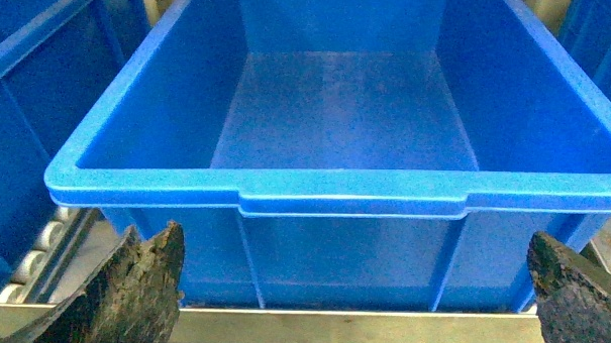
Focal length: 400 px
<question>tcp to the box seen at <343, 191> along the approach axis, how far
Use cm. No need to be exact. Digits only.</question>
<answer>9</answer>
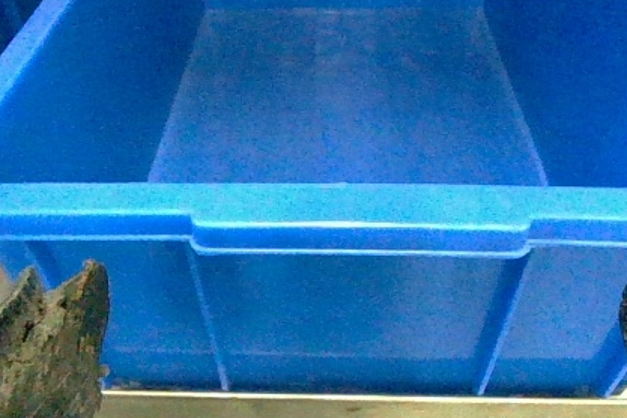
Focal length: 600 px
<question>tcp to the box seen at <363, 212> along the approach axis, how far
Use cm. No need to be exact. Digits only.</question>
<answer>9</answer>
